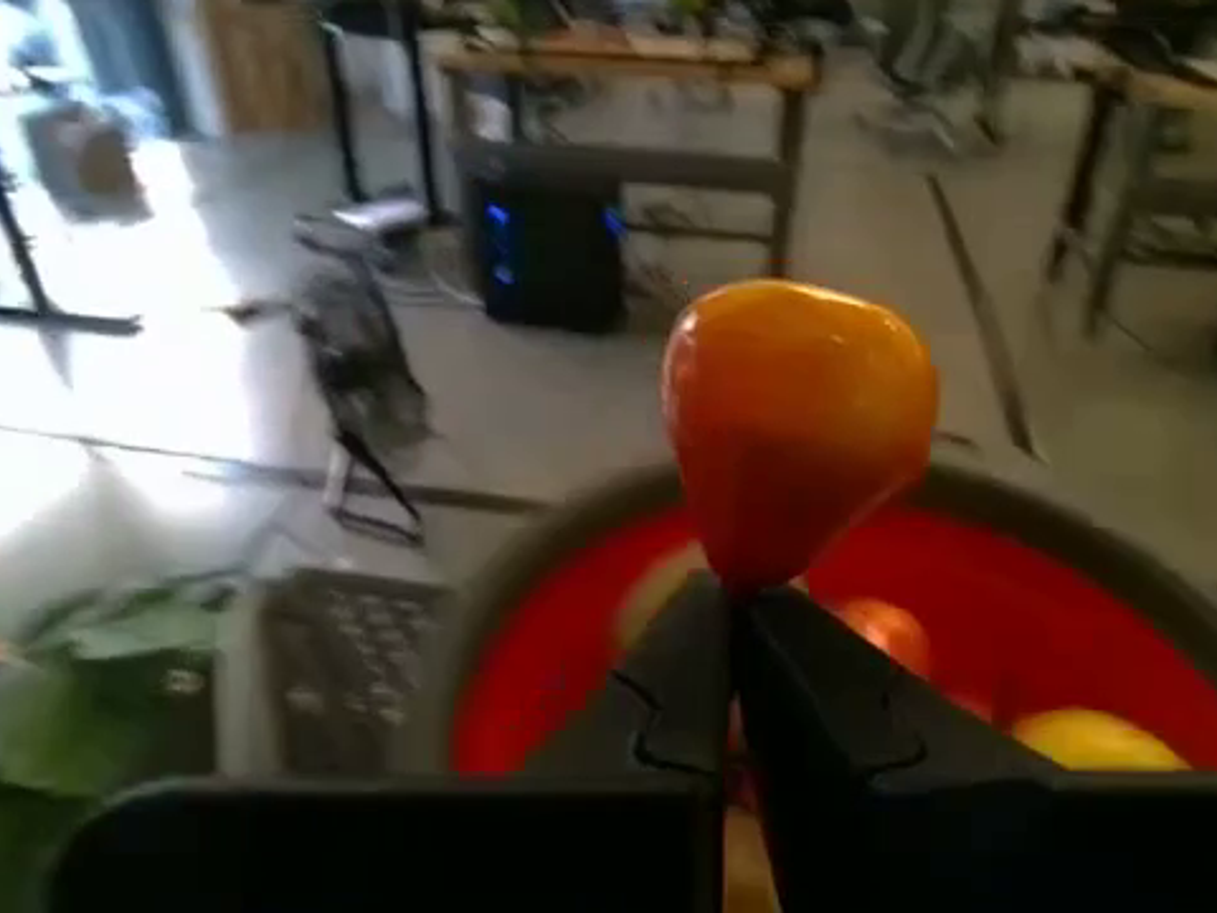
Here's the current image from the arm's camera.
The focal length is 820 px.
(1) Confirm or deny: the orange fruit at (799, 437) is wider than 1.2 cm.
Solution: yep
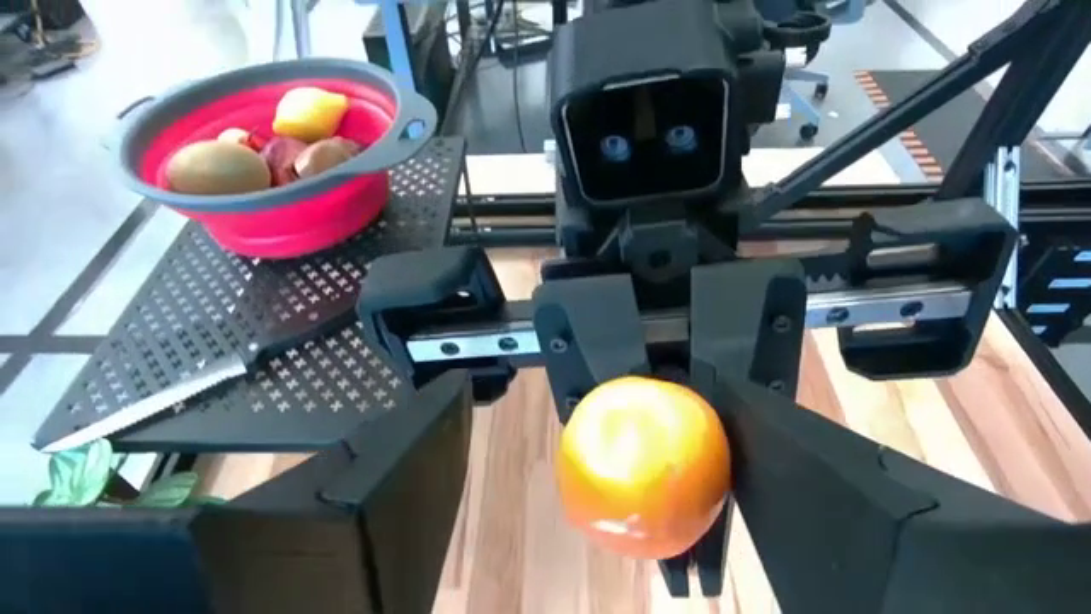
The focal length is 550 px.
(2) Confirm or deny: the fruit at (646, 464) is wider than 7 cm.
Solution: nope
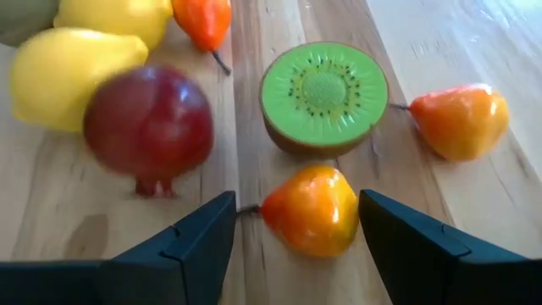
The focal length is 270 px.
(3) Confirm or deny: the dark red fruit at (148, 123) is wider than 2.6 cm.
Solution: yep
